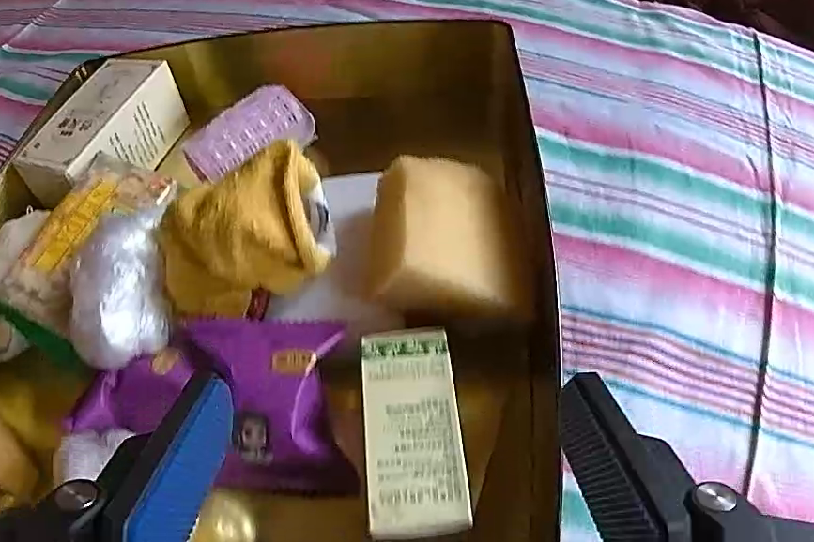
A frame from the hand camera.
- Would you mind estimating how wide the slim green-and-cream box is? A rough figure will do.
- Approx. 3 centimetres
- From the camera, how far is the purple packet? A rough figure will do.
- Approx. 18 centimetres
